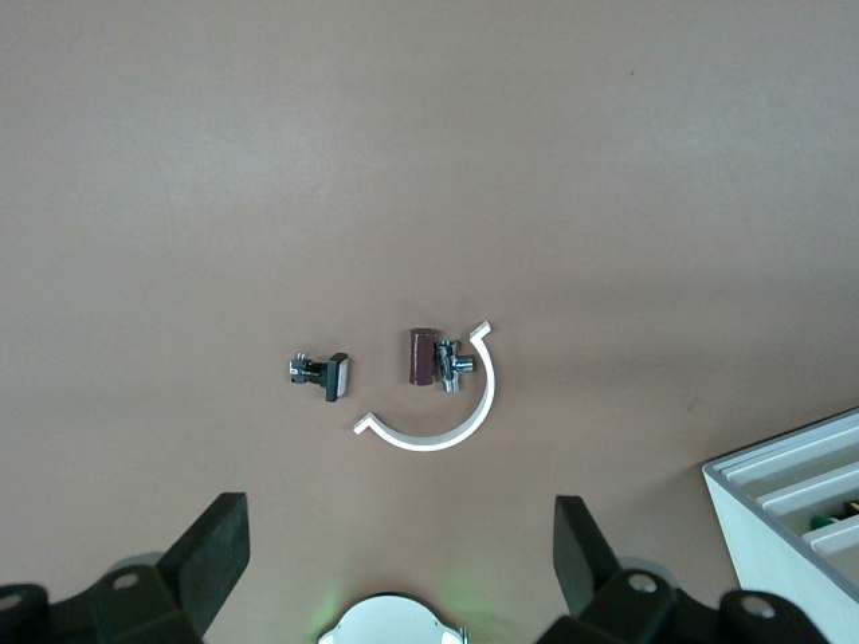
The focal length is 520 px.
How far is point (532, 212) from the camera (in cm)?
57.4
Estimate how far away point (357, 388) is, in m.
0.616
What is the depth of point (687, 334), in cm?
60.5
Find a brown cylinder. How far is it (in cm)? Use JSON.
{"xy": [422, 369], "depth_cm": 58.3}
